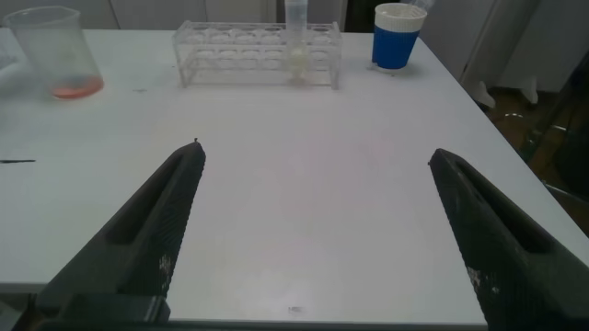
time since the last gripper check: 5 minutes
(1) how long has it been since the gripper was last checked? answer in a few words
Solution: 5 minutes
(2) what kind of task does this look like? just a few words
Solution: handling tubes in a rack
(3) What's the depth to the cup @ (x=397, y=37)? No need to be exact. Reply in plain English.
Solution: 45 cm or so.
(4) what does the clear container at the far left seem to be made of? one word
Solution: plastic
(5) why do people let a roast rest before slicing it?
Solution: resting helps the meat hold on to its juices when it's cut.
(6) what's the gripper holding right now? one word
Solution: nothing
